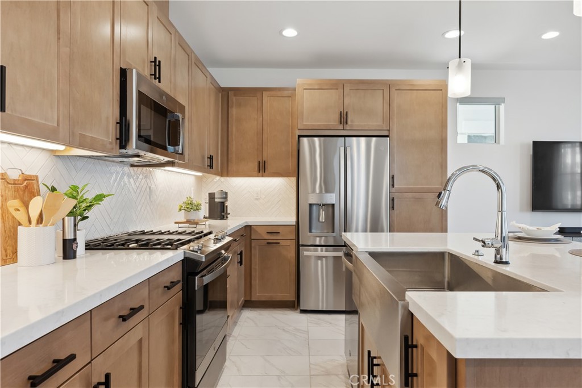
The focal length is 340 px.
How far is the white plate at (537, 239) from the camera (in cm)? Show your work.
Edge pixels: (510, 236), (563, 239)
Actual size ≈ 28.9 cm
Apparent size = √((563 - 510)² + (239 - 236)²) = 53 px
Depth = focal length × actual size / apparent size = 340 × 28.9 / 53 = 185.4 cm
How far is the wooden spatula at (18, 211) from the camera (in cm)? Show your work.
Edge pixels: (11, 200), (30, 226)
Actual size ≈ 11.9 cm
Apparent size = √((30 - 11)² + (226 - 200)²) = 32 px
Depth = focal length × actual size / apparent size = 340 × 11.9 / 32 = 126.4 cm
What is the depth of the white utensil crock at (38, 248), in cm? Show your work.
Edge pixels: (36, 226), (36, 266)
Actual size ≈ 14.6 cm
Apparent size = 266 - 226 = 40 px
Depth = focal length × actual size / apparent size = 340 × 14.6 / 40 = 124.1 cm
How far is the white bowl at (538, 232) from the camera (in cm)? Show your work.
Edge pixels: (519, 229), (558, 229)
Actual size ≈ 21.5 cm
Apparent size = 558 - 519 = 39 px
Depth = focal length × actual size / apparent size = 340 × 21.5 / 39 = 187.4 cm
